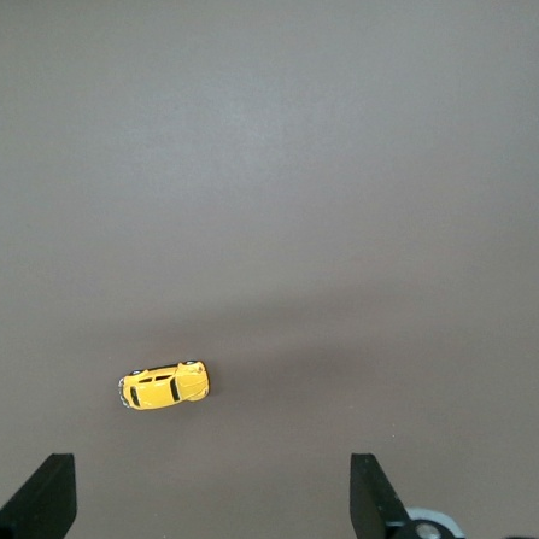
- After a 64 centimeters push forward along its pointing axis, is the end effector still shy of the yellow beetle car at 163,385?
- No
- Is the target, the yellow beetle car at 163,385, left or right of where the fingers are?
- Left
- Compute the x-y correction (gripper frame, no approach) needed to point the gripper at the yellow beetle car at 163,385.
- 8.7 centimeters to the left / 9.3 centimeters down
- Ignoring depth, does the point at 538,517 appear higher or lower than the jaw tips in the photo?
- Lower
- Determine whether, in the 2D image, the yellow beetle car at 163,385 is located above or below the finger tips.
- Above
